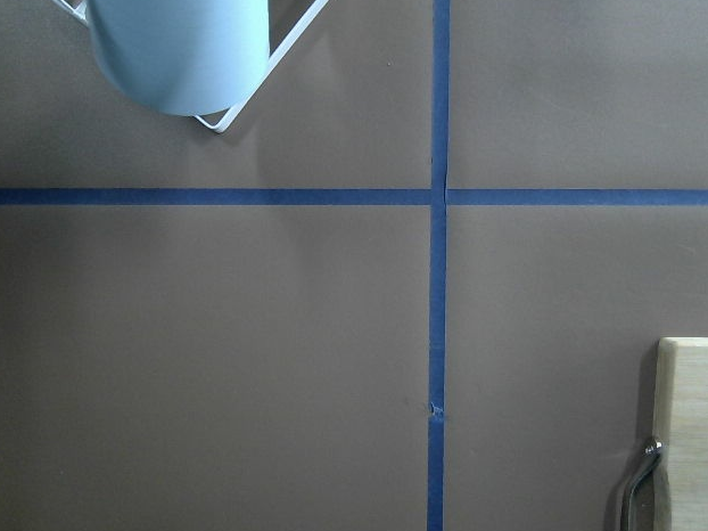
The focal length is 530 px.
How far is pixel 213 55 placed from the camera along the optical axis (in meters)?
0.206

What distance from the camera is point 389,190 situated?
0.322 meters

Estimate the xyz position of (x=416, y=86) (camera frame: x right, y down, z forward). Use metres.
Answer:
(0.037, -0.107, 0.318)

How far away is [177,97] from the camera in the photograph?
21.6 cm

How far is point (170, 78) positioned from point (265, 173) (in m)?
0.115

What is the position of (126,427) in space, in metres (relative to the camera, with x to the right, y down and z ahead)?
(-0.142, 0.101, 0.329)

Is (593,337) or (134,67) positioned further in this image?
(593,337)

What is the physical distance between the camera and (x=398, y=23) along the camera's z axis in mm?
316

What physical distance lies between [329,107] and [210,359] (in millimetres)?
170

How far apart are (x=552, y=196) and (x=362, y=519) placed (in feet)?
0.766

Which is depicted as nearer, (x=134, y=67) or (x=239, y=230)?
(x=134, y=67)

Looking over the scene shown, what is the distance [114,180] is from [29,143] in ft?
0.183

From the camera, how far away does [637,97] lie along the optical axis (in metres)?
0.320

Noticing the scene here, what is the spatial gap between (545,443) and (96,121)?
1.115ft

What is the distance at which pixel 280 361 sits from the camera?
32.8cm

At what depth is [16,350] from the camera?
1.067ft

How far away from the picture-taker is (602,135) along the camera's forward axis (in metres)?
0.321

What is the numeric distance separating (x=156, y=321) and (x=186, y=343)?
2.2 cm

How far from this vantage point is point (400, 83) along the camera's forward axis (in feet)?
1.043

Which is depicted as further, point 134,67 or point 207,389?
point 207,389

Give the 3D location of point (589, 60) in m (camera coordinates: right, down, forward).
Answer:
(0.141, -0.123, 0.318)
